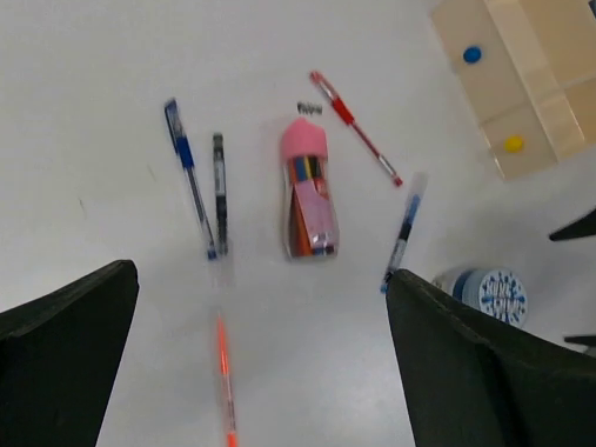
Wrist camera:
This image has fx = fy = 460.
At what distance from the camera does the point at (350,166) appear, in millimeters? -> 478 millimeters
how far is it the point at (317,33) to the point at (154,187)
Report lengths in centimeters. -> 25 centimeters
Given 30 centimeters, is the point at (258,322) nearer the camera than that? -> nope
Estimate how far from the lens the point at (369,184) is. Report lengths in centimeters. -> 48 centimeters
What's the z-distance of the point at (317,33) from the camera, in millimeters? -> 495 millimeters
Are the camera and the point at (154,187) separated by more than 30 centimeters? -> yep
